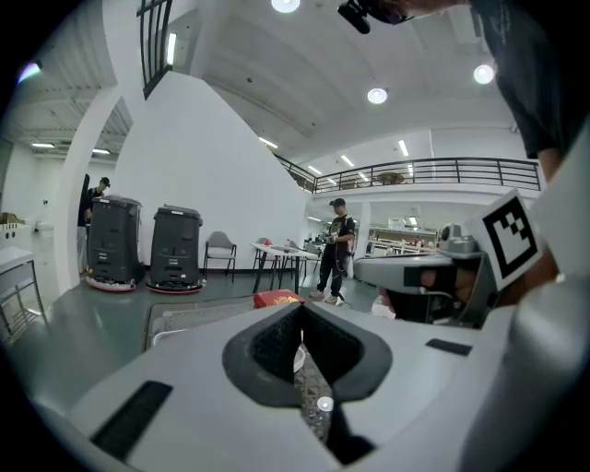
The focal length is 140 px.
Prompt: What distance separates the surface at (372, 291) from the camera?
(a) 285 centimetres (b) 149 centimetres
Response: (a)

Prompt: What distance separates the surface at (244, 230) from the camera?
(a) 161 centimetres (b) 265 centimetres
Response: (b)

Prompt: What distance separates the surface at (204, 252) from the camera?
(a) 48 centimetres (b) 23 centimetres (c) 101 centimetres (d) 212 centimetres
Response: (d)

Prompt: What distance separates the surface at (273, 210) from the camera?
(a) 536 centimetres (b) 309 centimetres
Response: (b)

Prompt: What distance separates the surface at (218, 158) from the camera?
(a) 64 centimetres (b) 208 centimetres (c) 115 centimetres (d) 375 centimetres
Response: (b)

